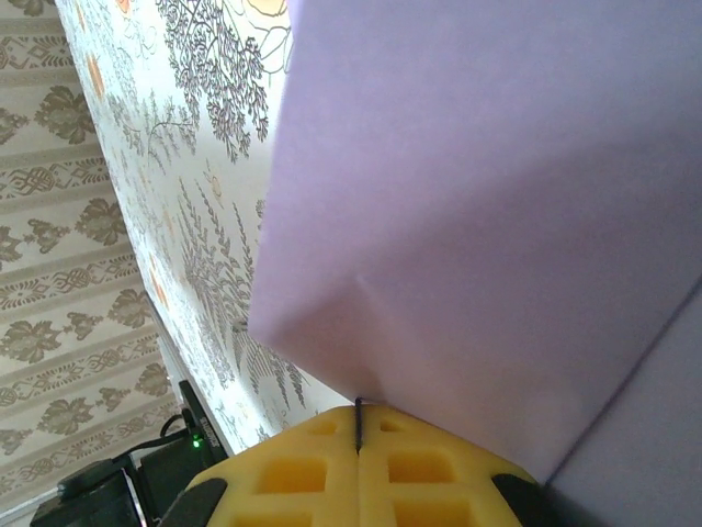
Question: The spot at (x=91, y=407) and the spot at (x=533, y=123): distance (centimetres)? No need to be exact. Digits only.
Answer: 80

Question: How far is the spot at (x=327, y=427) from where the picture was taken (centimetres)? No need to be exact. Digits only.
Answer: 8

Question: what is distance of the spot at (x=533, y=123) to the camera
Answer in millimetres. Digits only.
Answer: 46

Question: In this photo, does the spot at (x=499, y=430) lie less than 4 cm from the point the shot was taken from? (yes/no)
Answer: No

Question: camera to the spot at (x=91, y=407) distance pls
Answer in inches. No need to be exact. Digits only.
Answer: 26

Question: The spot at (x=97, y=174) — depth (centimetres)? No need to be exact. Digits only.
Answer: 57

